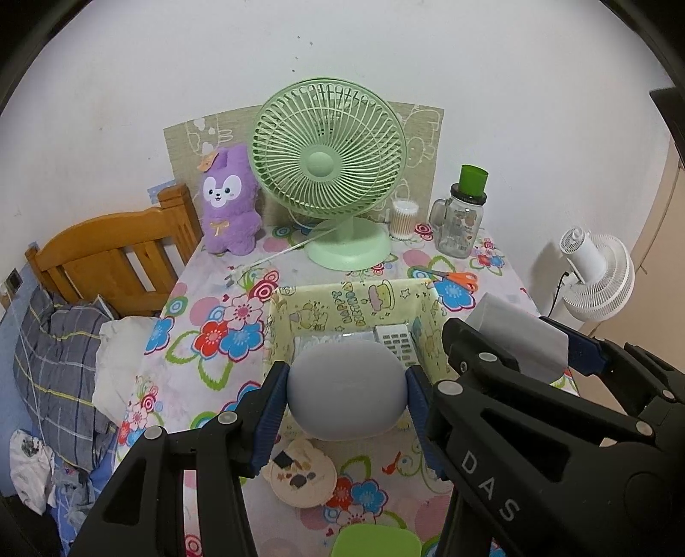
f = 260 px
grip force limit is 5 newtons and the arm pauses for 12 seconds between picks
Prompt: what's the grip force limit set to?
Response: 5 newtons

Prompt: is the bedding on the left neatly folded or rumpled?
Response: rumpled

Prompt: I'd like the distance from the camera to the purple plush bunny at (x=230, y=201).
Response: The purple plush bunny at (x=230, y=201) sits about 44.8 centimeters away.

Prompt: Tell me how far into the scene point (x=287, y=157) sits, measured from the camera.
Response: It's 29.8 centimeters away.

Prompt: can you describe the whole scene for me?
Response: a black gripper is holding a rounded white object over a table with a colorful flowery cover. on the table there's a fan, a plush toy, a jar with a handle and an open bin with a cartoon print. a bed with rumpled bedding is on the left, and another fan is on the right.

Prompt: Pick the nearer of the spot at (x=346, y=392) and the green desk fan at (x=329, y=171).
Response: The spot at (x=346, y=392), by the look of it.

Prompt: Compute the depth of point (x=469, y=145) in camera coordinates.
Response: Depth: 46.7 centimeters.

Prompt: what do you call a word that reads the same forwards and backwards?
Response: a palindrome

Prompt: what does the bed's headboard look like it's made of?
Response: it looks like it's made of wood.

